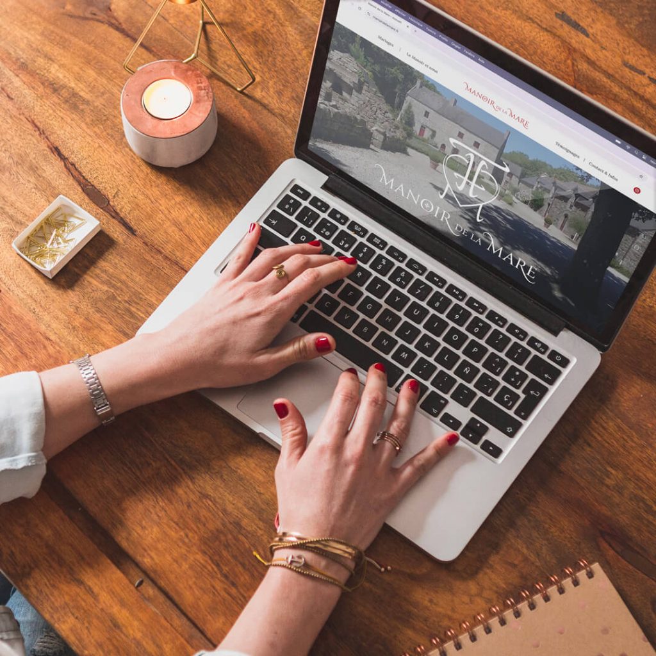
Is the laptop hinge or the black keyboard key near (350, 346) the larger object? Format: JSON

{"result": "laptop hinge"}

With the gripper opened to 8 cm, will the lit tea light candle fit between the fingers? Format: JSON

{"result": true}

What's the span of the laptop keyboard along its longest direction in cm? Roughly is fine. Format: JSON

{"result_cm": 27}

